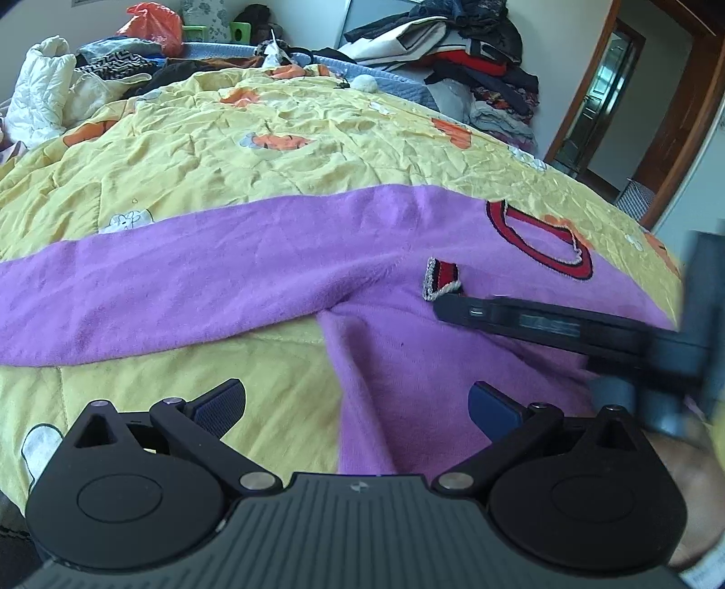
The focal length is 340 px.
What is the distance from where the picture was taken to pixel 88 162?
28.6 cm

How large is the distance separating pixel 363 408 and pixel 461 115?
6.468ft

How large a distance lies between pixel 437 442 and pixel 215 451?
0.490 ft

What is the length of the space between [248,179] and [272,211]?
0.201ft

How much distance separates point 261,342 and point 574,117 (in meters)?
2.604

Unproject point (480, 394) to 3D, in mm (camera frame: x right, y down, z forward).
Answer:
(50, 36, 127)

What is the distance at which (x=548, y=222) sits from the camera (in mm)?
424

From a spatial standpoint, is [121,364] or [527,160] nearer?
[121,364]

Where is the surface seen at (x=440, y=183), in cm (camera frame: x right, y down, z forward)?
(10.6, -15.5, 40.5)

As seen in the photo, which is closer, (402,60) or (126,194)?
(126,194)

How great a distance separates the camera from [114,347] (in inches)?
6.81

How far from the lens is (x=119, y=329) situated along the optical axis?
0.181 m

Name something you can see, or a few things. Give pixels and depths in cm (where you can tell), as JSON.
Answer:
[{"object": "red bag", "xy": [149, 26]}, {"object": "red cuff", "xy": [441, 278], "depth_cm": 26.2}, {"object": "red collar", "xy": [538, 244], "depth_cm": 36.2}, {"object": "yellow bedspread", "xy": [226, 158], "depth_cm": 33.6}, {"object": "purple sweater", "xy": [407, 344], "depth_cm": 22.7}, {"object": "doorway", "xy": [606, 104], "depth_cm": 258.4}]

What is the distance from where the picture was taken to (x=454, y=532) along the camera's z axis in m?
0.045

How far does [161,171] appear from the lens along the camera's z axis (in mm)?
299

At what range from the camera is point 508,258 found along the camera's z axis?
1.057 ft

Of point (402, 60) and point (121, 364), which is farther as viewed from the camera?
point (402, 60)

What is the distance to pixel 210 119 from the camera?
391mm
